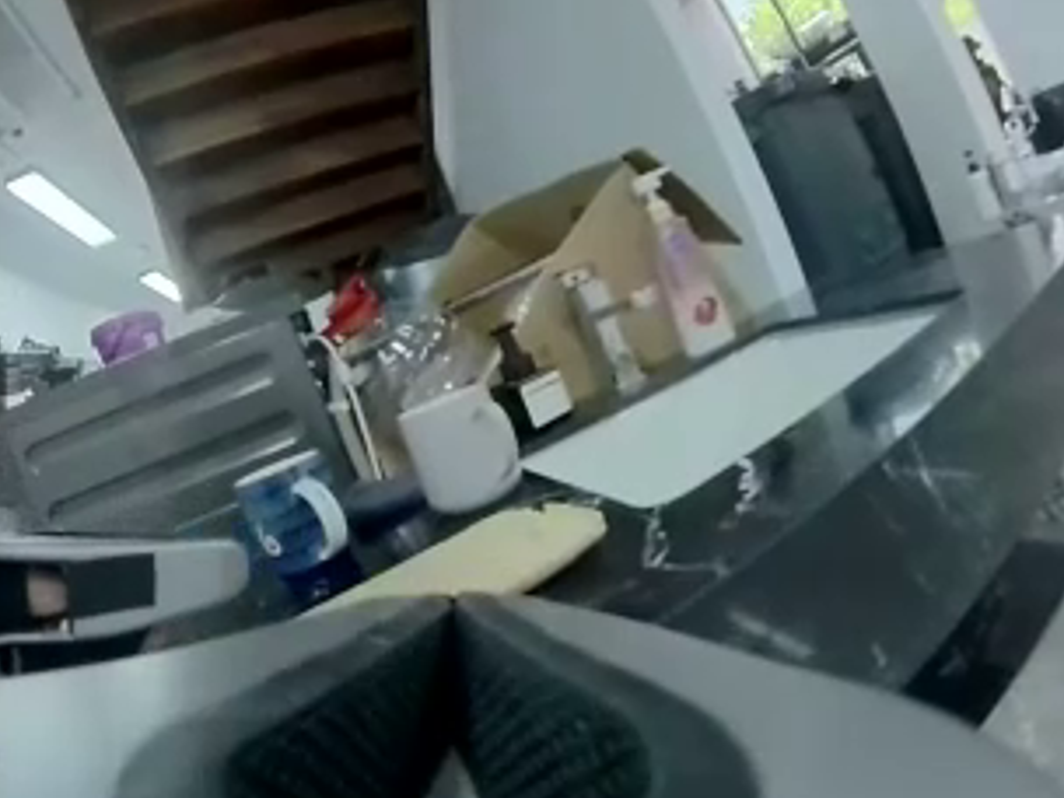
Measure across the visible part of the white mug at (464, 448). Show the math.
True span ≈ 9.0 cm
Endpoints: (413, 471), (513, 428)
Span in pixels = √((513 − 413)² + (471 − 428)²) = 109 px
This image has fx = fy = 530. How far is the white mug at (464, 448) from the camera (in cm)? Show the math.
Depth = focal length × true span / span in pixels = 530 × 9.0 / 109 = 43.8 cm
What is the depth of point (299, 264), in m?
2.547
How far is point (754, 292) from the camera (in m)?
1.147
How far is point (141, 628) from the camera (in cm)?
15.5
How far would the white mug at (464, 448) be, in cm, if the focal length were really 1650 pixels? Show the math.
Depth = focal length × true span / span in pixels = 1650 × 9.0 / 109 = 136.2 cm
